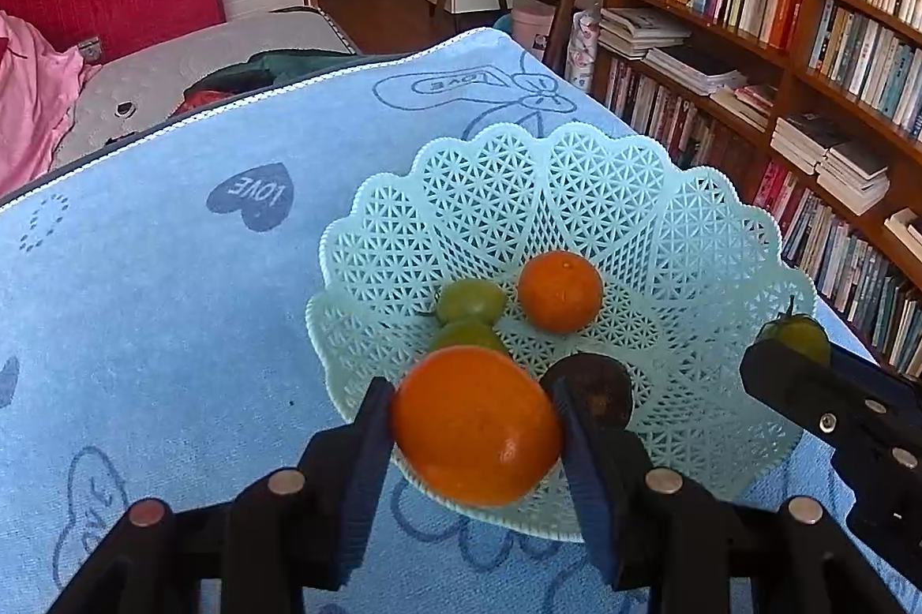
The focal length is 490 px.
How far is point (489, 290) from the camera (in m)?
0.222
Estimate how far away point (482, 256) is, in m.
0.261
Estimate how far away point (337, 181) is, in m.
0.312
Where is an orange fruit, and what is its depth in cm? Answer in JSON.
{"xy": [473, 425], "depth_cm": 10.0}
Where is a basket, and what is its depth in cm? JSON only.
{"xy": [692, 272], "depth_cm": 23.9}
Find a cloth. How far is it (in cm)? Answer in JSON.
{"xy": [105, 343], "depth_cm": 21.6}
